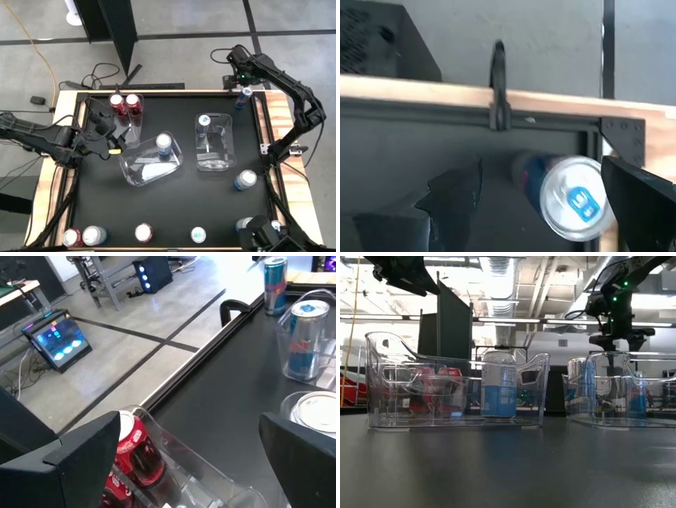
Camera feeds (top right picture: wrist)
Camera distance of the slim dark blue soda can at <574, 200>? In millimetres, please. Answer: 139mm
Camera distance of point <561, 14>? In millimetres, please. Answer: 1192mm
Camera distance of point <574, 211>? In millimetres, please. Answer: 139mm
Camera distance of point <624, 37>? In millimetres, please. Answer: 1215mm
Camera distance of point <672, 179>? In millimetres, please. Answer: 293mm
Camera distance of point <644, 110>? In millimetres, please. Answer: 294mm
